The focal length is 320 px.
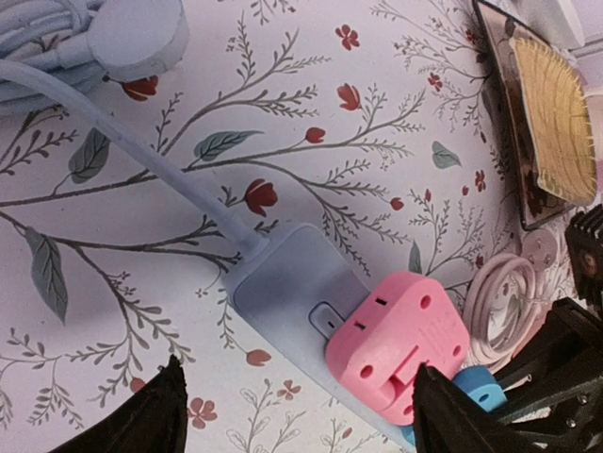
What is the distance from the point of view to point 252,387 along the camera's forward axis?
139mm

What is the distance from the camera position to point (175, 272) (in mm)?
125

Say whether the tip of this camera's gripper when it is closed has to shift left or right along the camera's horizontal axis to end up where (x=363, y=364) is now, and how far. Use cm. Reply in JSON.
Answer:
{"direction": "right", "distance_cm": 2.3}

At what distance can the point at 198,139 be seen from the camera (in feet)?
0.425

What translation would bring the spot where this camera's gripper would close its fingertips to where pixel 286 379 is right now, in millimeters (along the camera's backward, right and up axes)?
(-53, -6, -26)

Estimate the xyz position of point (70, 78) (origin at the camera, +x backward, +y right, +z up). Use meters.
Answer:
(-0.096, -0.090, 0.057)

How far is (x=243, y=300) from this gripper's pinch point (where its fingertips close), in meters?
0.035

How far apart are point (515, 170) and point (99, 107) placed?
1.014 ft

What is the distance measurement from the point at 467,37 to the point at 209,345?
297 millimetres

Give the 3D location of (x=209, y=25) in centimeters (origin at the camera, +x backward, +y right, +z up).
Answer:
(-13.0, -4.3, 9.4)

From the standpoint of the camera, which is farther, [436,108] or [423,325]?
[436,108]

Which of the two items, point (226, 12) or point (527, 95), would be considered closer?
point (226, 12)

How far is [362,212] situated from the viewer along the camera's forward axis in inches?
6.52

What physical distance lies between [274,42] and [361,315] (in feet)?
0.440

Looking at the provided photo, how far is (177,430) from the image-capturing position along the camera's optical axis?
0.080 meters

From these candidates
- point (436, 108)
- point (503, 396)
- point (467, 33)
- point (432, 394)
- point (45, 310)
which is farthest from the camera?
point (467, 33)

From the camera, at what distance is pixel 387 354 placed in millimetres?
114

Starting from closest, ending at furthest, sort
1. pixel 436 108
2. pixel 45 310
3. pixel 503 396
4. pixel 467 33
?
pixel 45 310 < pixel 503 396 < pixel 436 108 < pixel 467 33

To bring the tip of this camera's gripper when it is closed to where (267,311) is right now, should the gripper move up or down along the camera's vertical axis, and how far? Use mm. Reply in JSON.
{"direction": "up", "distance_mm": 19}

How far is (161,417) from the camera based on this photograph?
0.072 metres

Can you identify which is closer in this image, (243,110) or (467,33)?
(243,110)

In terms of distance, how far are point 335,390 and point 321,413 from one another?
44mm

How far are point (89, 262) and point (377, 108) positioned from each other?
16.4 centimetres

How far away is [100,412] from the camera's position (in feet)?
0.351

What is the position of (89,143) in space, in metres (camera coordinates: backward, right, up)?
(-0.109, -0.086, 0.032)

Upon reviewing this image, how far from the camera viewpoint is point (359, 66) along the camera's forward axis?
16.7cm

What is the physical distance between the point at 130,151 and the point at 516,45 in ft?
0.925
